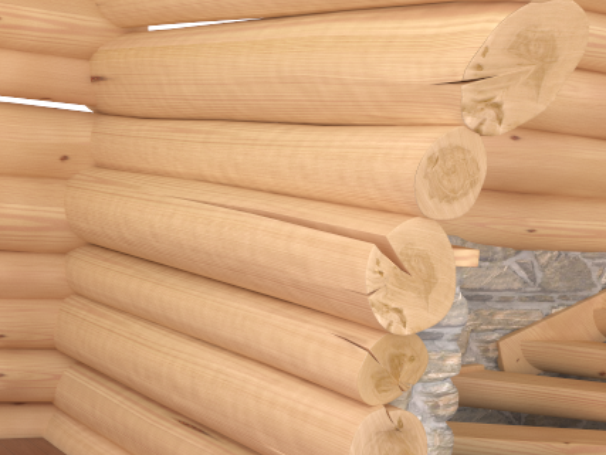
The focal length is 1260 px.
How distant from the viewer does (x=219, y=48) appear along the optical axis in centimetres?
603

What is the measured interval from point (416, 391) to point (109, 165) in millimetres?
2902

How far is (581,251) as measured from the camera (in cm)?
717

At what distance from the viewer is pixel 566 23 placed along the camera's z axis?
4582mm

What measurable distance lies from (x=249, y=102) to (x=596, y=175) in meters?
2.18

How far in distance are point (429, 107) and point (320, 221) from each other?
691 mm

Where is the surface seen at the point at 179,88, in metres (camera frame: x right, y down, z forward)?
(-0.63, -0.71, 6.40)

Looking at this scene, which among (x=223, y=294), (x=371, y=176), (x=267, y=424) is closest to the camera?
(x=371, y=176)

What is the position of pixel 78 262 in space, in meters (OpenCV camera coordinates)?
(-1.31, 0.21, 7.28)

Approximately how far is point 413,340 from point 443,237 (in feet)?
1.38

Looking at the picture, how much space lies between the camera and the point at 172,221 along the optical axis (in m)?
6.05

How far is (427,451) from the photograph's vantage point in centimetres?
510

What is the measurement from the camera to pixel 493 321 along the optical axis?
6880 mm

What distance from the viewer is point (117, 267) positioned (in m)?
6.89

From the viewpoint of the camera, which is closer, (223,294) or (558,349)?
(223,294)

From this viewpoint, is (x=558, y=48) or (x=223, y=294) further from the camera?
(x=223, y=294)

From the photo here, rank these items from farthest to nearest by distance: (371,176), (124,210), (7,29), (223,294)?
(7,29)
(124,210)
(223,294)
(371,176)

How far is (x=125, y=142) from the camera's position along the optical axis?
23.0 feet

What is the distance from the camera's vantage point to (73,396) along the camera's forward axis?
23.8ft

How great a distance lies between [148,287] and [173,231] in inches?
21.7

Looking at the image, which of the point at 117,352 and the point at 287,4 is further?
the point at 117,352

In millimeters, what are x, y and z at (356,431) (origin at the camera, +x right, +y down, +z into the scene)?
(201, 771, 4782)

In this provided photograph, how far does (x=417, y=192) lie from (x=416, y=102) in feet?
1.16
